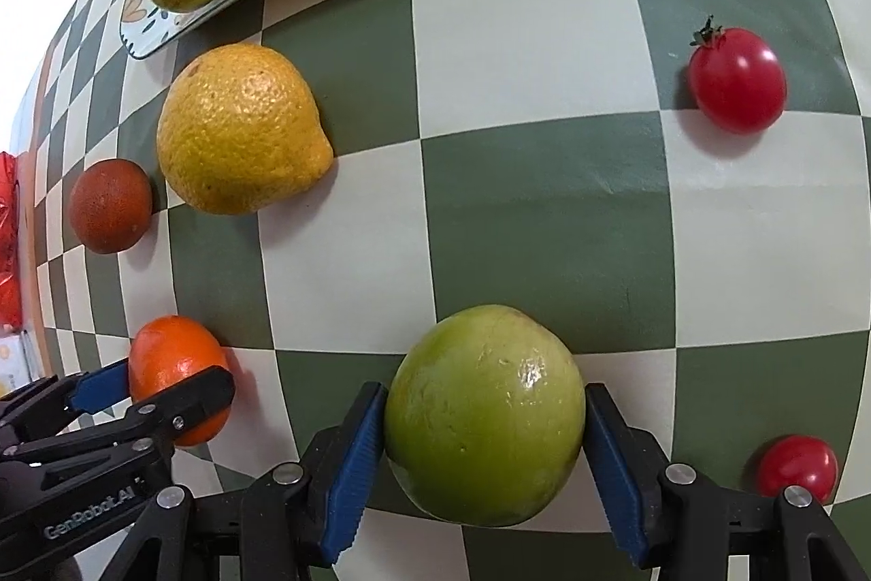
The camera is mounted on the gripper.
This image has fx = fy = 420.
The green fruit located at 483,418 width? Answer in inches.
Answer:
roughly 1.9 in
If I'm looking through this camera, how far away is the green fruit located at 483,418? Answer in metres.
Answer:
About 0.089 m.
